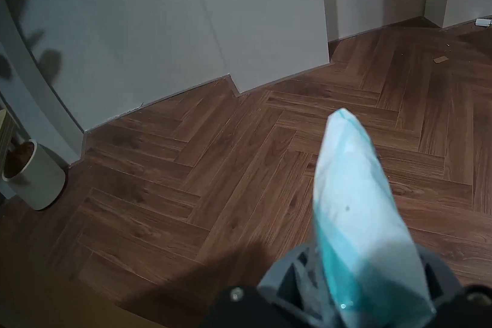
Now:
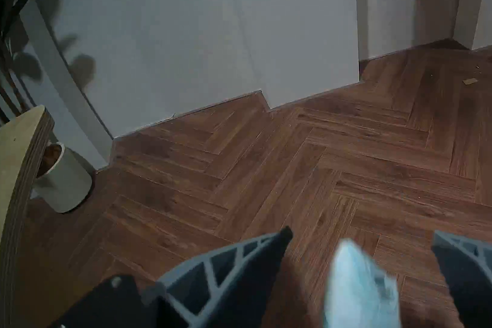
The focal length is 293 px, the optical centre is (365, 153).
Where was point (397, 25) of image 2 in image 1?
[367, 3]
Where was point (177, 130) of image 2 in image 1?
[145, 120]
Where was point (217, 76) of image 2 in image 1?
[183, 62]
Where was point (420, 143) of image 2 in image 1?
[390, 122]
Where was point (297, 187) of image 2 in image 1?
[268, 171]
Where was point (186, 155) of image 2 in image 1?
[155, 144]
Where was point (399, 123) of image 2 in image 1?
[369, 103]
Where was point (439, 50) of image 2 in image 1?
[410, 29]
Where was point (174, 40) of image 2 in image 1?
[138, 28]
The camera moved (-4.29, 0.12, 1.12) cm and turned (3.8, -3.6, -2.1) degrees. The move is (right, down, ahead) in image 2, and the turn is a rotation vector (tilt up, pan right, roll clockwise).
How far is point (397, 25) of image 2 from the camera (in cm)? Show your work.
Match in image 1: (367, 3)
Lens distortion: small
Without the rotation = (367, 3) rotated by (-3.8, 3.6, 2.1) degrees = (390, 27)
Parallax in x = 390 − 397 = -7 px, too small to triangulate
Depth ≈ 167.4 cm
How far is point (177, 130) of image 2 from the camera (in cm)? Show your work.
Match in image 1: (145, 120)
Lens distortion: too large to triangulate
Depth ≈ 132.6 cm
